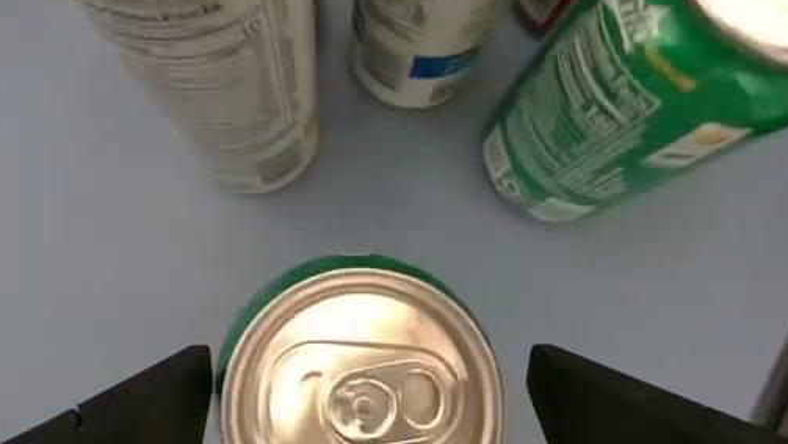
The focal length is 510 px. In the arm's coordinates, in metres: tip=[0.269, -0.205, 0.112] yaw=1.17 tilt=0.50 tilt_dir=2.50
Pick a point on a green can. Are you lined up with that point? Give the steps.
Green can: pixel (669, 76)
Where the gripper would land: (371, 368)
Error right in the image ≈ 0.071 m
Error up in the image ≈ 0.067 m
Image right, in the arm's axes = (cos(yaw), sin(yaw)) = (cos(1.17), sin(1.17)) = (0.390, 0.921)
Image up, in the arm's axes = (-sin(yaw), cos(yaw)) = (-0.921, 0.390)
Move = error right × image right + error up × image up = 0.071 × (0.390, 0.921) + 0.067 × (-0.921, 0.390) = (-0.034, 0.092) m
Target = tip + move = (0.269, -0.205) + (-0.034, 0.092) = (0.235, -0.113) m
Distance to move = √((-0.034)² + 0.092²) = 0.098 m
Lined up (within 0.02 m)? 0.098 ≥ 0.02, so no
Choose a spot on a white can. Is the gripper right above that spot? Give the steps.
White can: pixel (422, 30)
Where the gripper would land: (371, 368)
Error right in the image ≈ 0.028 m
Error up in the image ≈ 0.108 m
Image right, in the arm's axes = (cos(yaw), sin(yaw)) = (cos(1.17), sin(1.17)) = (0.390, 0.921)
Image up, in the arm's axes = (-sin(yaw), cos(yaw)) = (-0.921, 0.390)
Move = error right × image right + error up × image up = 0.028 × (0.390, 0.921) + 0.108 × (-0.921, 0.390) = (-0.089, 0.068) m
Target = tip + move = (0.269, -0.205) + (-0.089, 0.068) = (0.180, -0.137) m
Distance to move = √((-0.089)² + 0.068²) = 0.112 m
Lined up (within 0.02 m)? 0.112 ≥ 0.02, so no
